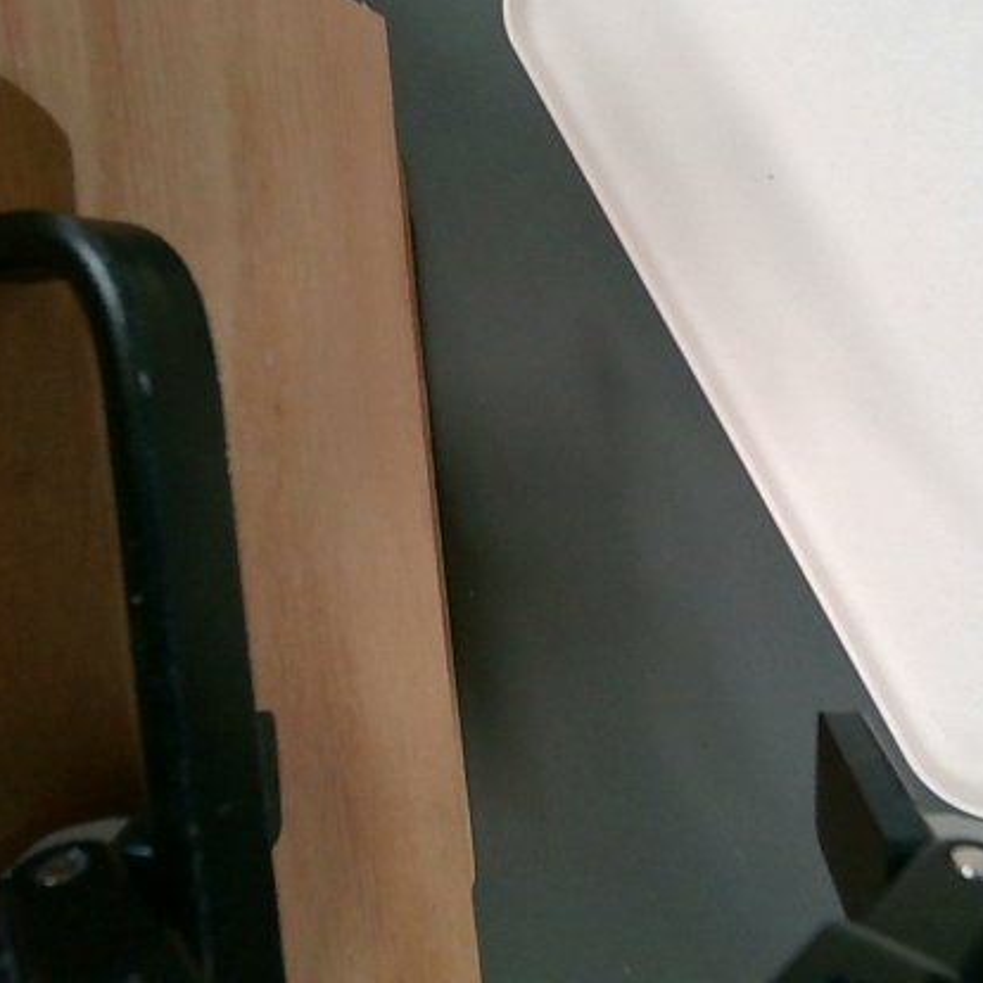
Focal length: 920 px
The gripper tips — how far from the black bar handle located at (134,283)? 0.094 m
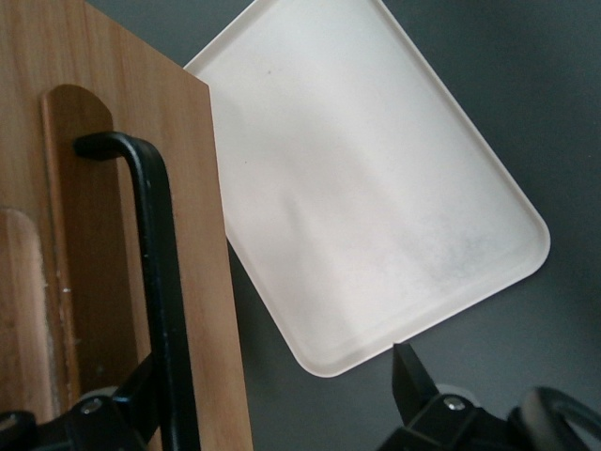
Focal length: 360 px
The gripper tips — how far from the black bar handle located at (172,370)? 0.048 m
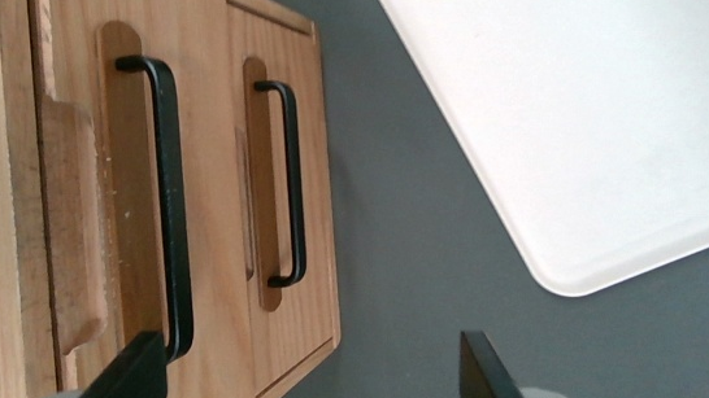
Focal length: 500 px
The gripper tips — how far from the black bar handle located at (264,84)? 0.283 m
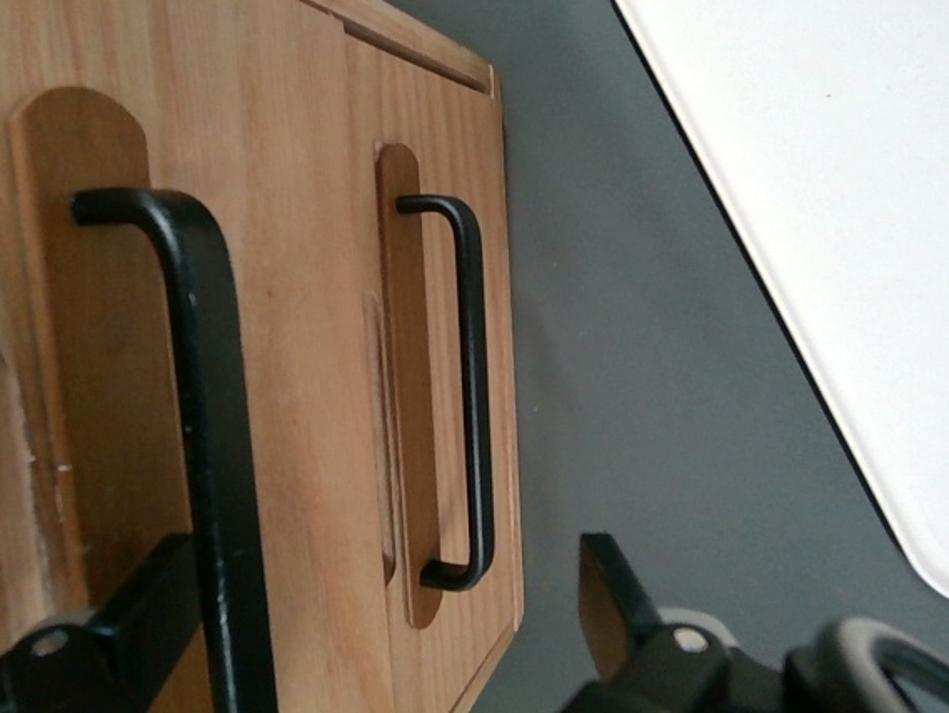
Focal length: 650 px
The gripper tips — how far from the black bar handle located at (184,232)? 0.086 m
